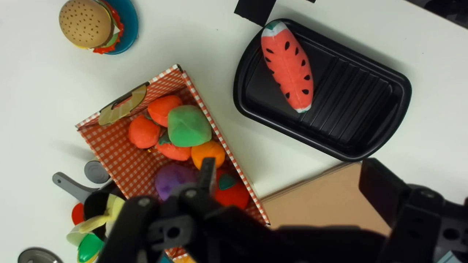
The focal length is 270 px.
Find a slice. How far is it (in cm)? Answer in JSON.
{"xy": [289, 69], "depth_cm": 36.5}
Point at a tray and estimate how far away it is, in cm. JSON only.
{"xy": [351, 98], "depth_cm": 42.0}
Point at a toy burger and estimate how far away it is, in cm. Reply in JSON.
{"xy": [87, 23], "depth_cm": 36.1}
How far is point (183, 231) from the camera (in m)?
0.116
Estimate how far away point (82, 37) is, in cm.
36.9
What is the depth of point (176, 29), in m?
0.414
